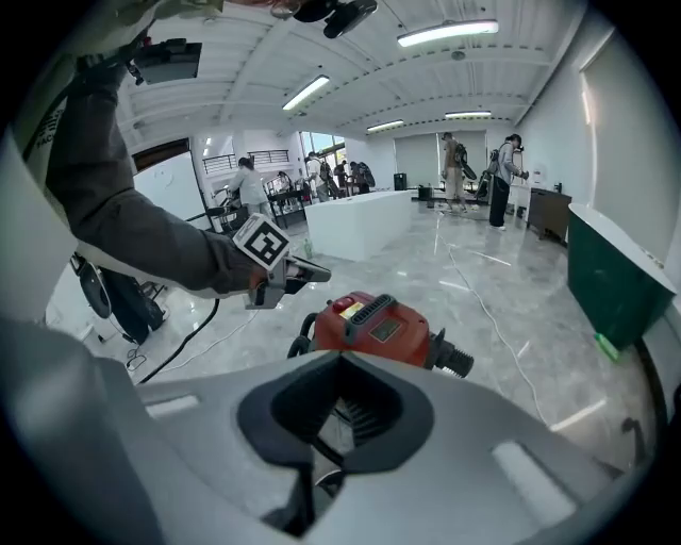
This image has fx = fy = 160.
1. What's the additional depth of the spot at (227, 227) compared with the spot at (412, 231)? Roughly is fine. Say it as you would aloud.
ninety-four centimetres
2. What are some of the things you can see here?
There's a red machine with a black handle, a long white counter, a dark green tub-like object, ceiling lights, cables and several people.
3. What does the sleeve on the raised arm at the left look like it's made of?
Dark fabric
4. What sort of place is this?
It's a bright, spacious indoor room with white walls and a shiny grey floor.
